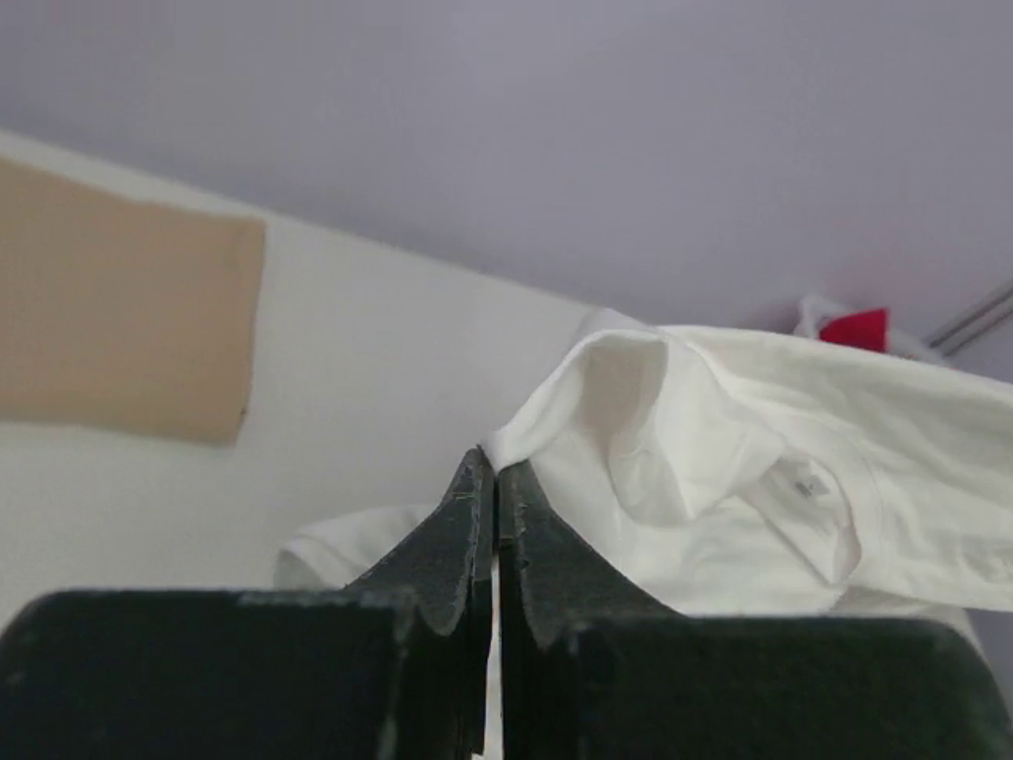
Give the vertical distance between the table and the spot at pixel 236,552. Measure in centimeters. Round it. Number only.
0
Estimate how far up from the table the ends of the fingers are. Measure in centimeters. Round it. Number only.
37
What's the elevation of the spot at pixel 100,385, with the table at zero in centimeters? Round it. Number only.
3
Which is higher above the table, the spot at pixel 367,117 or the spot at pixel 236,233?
spot at pixel 367,117
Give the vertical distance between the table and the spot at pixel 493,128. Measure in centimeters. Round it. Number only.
16
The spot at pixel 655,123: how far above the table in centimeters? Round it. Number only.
22
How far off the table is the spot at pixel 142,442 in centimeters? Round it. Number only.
0
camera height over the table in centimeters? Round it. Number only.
49
